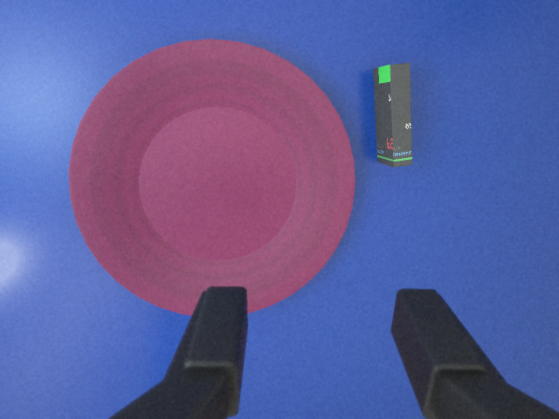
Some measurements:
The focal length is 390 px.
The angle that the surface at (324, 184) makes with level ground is 18 degrees.
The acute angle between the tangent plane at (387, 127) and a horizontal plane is 90 degrees.
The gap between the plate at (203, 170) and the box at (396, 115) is 3 centimetres.
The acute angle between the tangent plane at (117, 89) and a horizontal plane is 18 degrees.
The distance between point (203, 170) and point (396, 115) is 18 centimetres.
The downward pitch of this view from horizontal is 73 degrees.
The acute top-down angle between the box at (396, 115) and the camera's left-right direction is 83 degrees.
